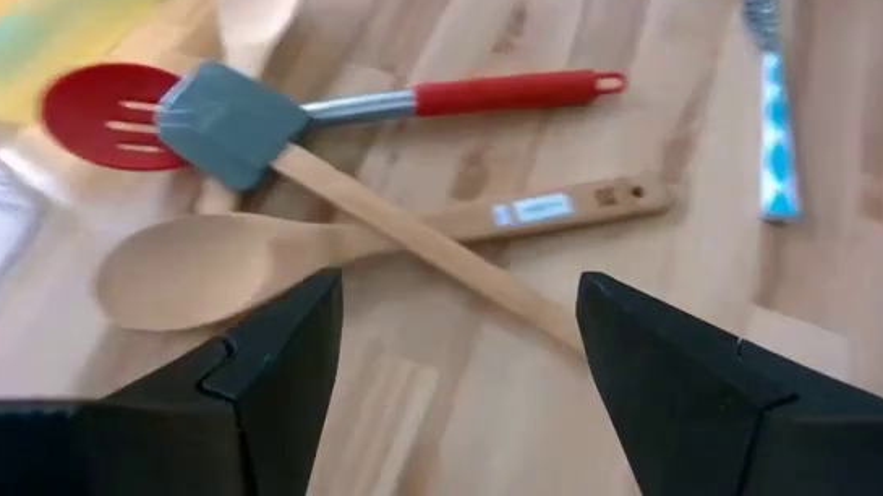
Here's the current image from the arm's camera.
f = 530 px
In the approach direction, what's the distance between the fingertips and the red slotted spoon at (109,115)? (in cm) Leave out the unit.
21.2
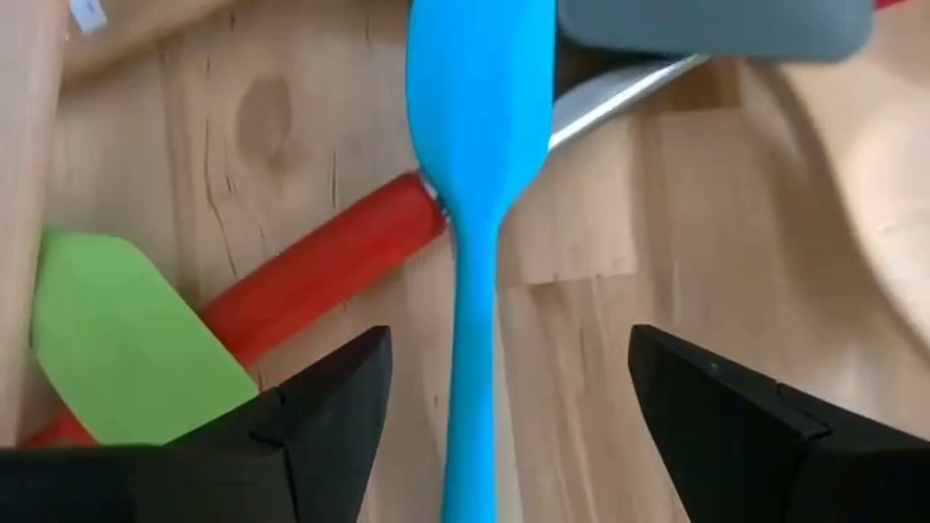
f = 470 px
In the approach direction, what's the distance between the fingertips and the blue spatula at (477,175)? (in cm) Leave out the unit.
2.8
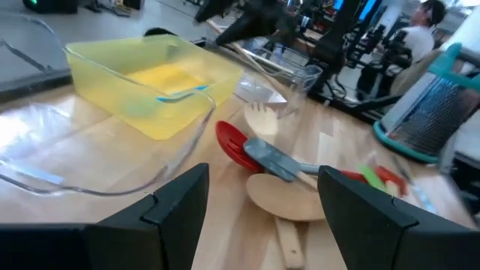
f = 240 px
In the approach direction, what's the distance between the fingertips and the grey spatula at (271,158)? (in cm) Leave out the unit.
21.9
